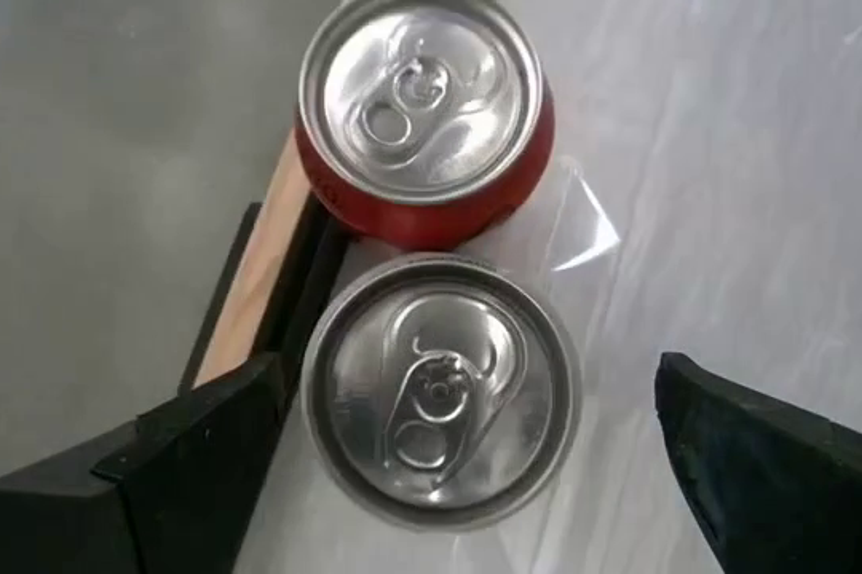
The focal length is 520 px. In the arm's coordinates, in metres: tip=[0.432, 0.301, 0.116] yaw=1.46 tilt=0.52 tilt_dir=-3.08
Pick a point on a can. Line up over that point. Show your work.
Can: at (439, 380)
Going straight down, the gripper lands at: (471, 381)
Offset right in the picture ~ -0.006 m
Offset up in the picture ~ 0.000 m
Picture right, in the arm's axes = (cos(yaw), sin(yaw)) = (cos(1.46), sin(1.46)) = (0.111, 0.994)
Picture up, in the arm's axes = (-sin(yaw), cos(yaw)) = (-0.994, 0.111)
Move = offset right * picture right + offset up * picture up = -0.006 * (0.111, 0.994) + 0.000 * (-0.994, 0.111) = (-0.001, -0.006) m
New position = tip + move = (0.432, 0.301) + (-0.001, -0.006) = (0.431, 0.295) m
Length of the move = sqrt((-0.001)**2 + (-0.006)**2) = 0.006 m
Already lined up (within 0.02 m)? 0.006 < 0.02, so yes
